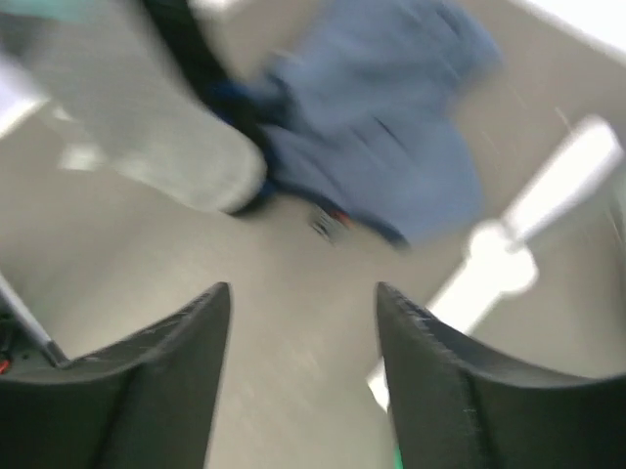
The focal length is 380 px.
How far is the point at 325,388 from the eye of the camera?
1.274ft

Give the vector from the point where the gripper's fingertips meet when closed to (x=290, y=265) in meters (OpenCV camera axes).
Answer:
(-0.022, 0.011, 0.280)

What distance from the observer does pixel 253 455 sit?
37.8 cm

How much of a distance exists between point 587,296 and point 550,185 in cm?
12.1

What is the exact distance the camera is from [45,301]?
17.67 inches

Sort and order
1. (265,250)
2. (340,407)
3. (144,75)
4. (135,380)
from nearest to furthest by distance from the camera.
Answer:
(135,380) < (144,75) < (340,407) < (265,250)

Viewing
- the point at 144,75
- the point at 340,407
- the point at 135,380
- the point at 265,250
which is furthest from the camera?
the point at 265,250

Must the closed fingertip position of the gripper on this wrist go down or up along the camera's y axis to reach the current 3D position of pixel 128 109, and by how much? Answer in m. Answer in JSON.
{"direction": "up", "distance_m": 0.098}

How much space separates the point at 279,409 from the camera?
387mm

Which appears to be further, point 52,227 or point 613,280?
point 52,227

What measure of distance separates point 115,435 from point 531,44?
1.933 ft

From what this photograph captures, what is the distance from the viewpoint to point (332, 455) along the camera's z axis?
1.215 feet

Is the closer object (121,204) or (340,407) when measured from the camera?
(340,407)

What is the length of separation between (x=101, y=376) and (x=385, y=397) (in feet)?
1.127

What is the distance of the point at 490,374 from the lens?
6.7 cm

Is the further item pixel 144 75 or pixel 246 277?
pixel 246 277

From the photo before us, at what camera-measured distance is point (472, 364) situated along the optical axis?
0.244ft

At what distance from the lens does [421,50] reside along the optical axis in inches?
15.81

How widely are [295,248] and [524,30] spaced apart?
406 millimetres

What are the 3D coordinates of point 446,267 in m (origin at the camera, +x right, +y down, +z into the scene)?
(0.143, 0.032, 0.409)

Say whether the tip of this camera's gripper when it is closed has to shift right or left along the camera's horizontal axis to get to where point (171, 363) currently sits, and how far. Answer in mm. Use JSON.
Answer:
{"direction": "left", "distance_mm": 27}

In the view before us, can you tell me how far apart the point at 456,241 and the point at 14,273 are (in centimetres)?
52.5

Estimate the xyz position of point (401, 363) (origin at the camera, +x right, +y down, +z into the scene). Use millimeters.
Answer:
(26, 37, 111)

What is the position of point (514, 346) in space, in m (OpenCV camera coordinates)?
(0.201, 0.109, 0.380)

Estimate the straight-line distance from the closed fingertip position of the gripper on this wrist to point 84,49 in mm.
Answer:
169

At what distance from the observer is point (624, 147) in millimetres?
427

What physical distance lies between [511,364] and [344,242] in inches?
13.96
